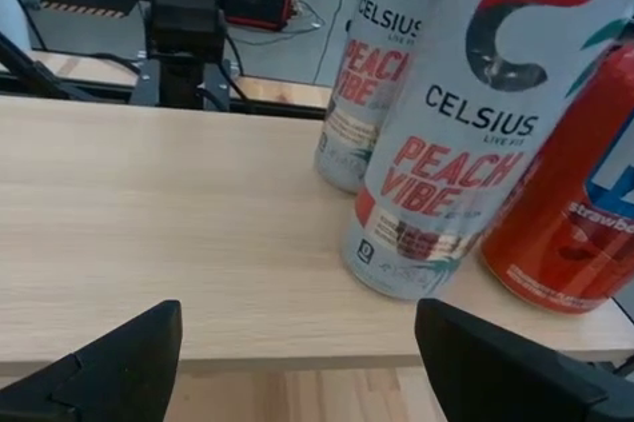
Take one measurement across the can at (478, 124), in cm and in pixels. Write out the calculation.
Real span ≈ 5.2 cm
Edge pixels: (407, 76), (531, 161)
Span in pixels = √((531 − 407)² + (161 − 76)²) = 150 px
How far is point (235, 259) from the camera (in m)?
0.21
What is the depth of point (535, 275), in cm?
20.0
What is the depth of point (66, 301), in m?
0.18
